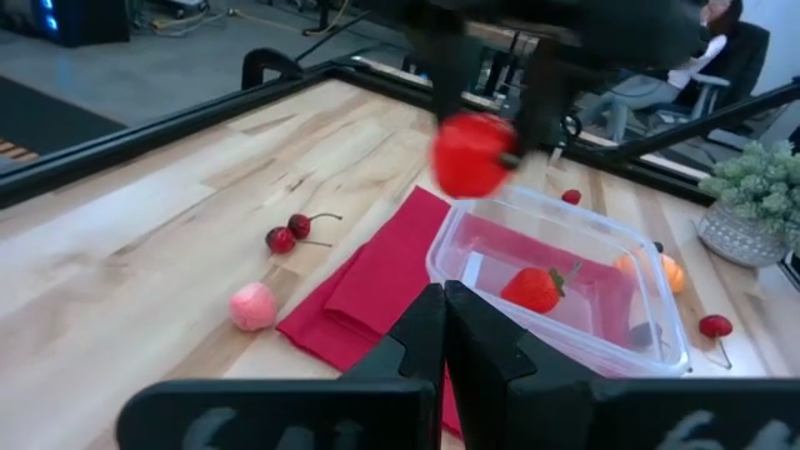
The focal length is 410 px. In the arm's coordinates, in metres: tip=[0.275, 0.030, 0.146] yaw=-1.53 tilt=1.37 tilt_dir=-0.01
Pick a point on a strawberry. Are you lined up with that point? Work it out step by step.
Strawberry: at (535, 288)
Going straight down, the gripper lands: below the picture
Offset right in the picture ≈ 0.122 m
Offset up in the picture ≈ 0.159 m
Picture right, in the arm's axes = (cos(yaw), sin(yaw)) = (cos(-1.53), sin(-1.53)) = (0.041, -0.999)
Picture up, in the arm's axes = (-sin(yaw), cos(yaw)) = (0.999, 0.041)
Move = offset right × picture right + offset up × picture up = 0.122 × (0.041, -0.999) + 0.159 × (0.999, 0.041) = (0.164, -0.115) m
Goal = tip + move = (0.275, 0.030) + (0.164, -0.115) = (0.439, -0.085) m
Length of the move = √(0.164² + (-0.115)²) = 0.200 m
Lined up (within 0.02 m)? 0.200 ≥ 0.02, so no
